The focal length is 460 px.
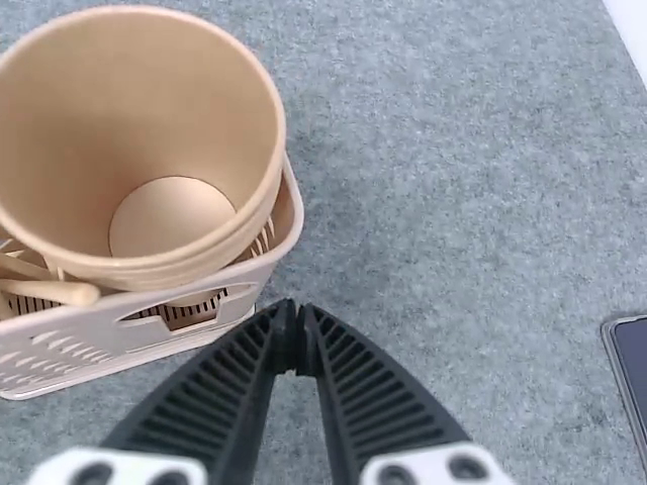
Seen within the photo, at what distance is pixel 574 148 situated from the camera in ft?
1.277

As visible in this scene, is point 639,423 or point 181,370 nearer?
point 181,370

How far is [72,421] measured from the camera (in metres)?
0.251

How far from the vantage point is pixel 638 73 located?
43.9cm

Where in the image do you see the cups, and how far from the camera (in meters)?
[143, 141], 0.172 meters

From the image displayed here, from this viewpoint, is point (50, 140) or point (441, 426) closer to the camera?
point (441, 426)

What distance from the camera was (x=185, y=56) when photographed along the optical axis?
140mm

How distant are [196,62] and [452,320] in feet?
0.798

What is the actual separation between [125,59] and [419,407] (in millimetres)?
127

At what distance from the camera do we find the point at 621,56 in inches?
17.37

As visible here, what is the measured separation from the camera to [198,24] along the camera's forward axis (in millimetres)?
130

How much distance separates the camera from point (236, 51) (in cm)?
13.0

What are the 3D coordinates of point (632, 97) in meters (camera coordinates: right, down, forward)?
(0.290, -0.133, 0.425)

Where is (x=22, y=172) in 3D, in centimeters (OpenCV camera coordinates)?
(-8.1, -1.9, 12.7)

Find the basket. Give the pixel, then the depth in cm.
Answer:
[122, 338], 18.8 cm

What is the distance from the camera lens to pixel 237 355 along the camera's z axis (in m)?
0.112

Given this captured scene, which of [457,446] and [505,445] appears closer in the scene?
[457,446]

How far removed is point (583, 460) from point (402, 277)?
16.7 cm

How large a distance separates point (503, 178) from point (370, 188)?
0.112 meters
